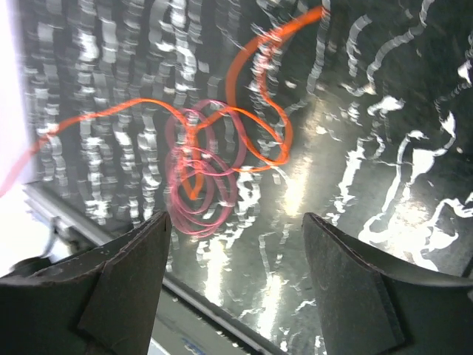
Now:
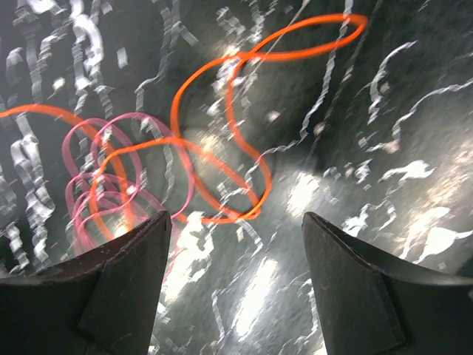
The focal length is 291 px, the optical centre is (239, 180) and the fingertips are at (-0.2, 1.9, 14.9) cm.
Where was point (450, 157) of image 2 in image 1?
[412, 91]
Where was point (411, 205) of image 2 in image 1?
[394, 133]
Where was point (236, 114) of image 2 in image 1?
[267, 88]
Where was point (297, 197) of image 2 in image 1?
[312, 141]
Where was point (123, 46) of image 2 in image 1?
[202, 60]
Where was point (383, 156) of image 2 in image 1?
[365, 99]
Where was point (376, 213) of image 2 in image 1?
[369, 145]
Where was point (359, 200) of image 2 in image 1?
[355, 135]
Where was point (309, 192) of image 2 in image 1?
[320, 136]
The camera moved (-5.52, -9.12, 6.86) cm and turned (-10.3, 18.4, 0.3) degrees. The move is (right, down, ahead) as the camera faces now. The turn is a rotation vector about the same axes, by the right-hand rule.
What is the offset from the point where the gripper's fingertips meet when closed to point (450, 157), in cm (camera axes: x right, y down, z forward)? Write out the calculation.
In image 1: (412, 91)
Lens distortion: small
Corrected for the turn = (412, 91) rotated by (10.3, -18.4, -0.3) degrees = (309, 45)
Disparity in x = 309 - 450 = -141 px
Pixels from centre = 309 - 239 = 70 px
Depth = (focal length * move right - pixels from centre * move ahead) / disparity = (291 * (-5.52) - 70 * 6.86) / (-141) = (-1606.32 - 480.2) / (-141) = -2086.52 / (-141) = 14.8 cm
Right of the camera: about 10.9 cm
Down from the camera: about -1.2 cm
From the fingertips = (right, down, depth) - fingertips = (10.9, -1.2, 14.8) - (-0.2, 1.9, 14.9) = (11.1, -3.1, -0.1) cm
Is that point where the fingertips would close? no
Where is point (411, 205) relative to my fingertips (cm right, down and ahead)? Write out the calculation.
In image 1: (394, 133)
Lens distortion: small
Corrected for the turn = (394, 133) rotated by (10.3, -18.4, -0.3) degrees = (292, 84)
Disparity in y = 84 - 205 = -121 px
Pixels from centre = 84 - 180 = -96 px
Depth = (focal length * move down - pixels from centre * move ahead) / disparity = (291 * (-9.12) - (-96) * 6.86) / (-121) = (-2653.92 - (-658.56)) / (-121) = -1995.36 / (-121) = 16.5 cm
Right of the camera = (x - centre x) * depth / focal length = (411 - 239) * 16.5 / 291 = 9.8 cm
Down from the camera = (y - centre y) * depth / focal length = (205 - 180) * 16.5 / 291 = 1.4 cm
From the fingertips = (right, down, depth) - fingertips = (9.8, 1.4, 16.5) - (-0.2, 1.9, 14.9) = (10.0, -0.5, 1.6) cm
Is that point where the fingertips would close? no
